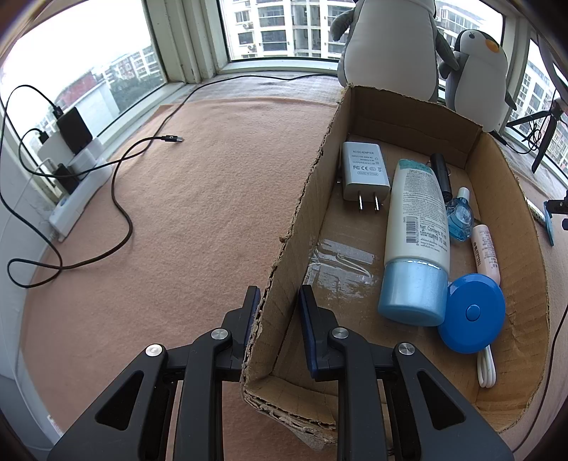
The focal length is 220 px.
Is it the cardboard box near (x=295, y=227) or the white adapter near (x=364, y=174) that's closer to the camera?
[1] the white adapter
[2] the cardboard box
2

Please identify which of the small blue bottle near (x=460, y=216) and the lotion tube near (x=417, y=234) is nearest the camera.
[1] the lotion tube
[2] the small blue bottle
1

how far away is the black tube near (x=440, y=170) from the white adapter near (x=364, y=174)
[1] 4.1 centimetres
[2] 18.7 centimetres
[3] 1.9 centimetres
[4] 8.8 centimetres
4

